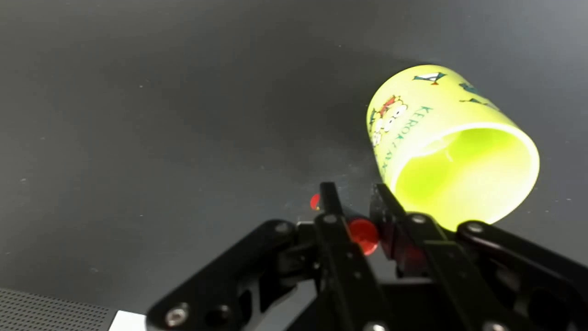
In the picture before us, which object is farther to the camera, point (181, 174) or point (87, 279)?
point (87, 279)

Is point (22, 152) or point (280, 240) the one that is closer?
point (280, 240)

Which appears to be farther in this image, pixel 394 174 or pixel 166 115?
pixel 166 115

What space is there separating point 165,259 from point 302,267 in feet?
1.104

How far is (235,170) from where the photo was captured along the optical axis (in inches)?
12.79

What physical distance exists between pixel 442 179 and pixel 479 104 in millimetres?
86

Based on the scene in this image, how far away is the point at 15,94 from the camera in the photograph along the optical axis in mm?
281

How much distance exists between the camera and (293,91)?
276mm

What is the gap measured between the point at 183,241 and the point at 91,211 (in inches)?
3.98

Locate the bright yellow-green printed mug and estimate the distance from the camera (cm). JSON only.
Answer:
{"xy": [423, 108], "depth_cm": 21.4}

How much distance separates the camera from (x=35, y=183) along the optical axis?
0.337m

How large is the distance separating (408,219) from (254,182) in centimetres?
22.1

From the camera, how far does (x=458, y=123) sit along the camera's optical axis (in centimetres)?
18.8

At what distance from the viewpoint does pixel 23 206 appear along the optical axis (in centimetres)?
35.6

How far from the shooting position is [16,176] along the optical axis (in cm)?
33.2

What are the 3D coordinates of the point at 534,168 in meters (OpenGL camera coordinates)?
(0.145, -0.001, -0.205)

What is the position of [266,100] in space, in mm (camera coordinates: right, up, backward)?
(-24, 56, -281)

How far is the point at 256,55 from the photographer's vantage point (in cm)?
25.9
